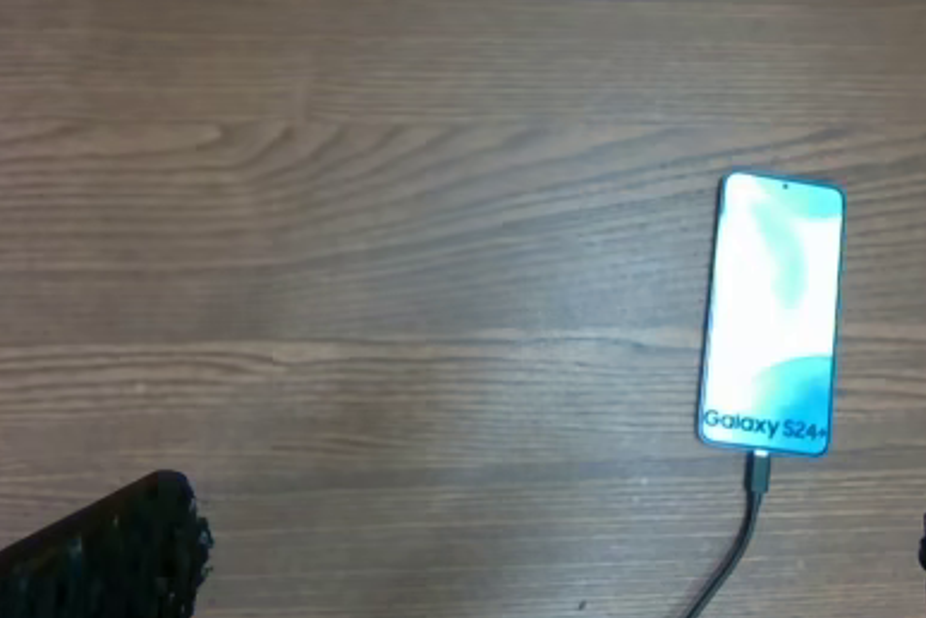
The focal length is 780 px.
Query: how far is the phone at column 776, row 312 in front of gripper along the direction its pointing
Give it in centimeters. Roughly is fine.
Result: 31 centimeters
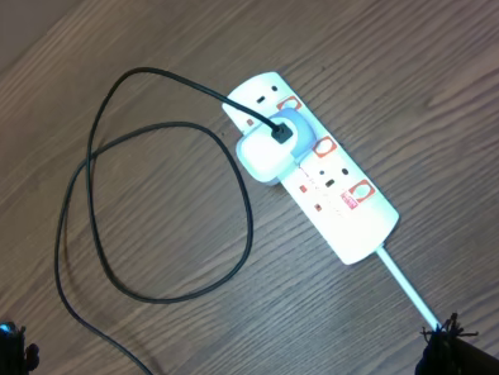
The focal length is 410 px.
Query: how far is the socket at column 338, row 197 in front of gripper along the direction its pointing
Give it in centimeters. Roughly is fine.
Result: 27 centimeters
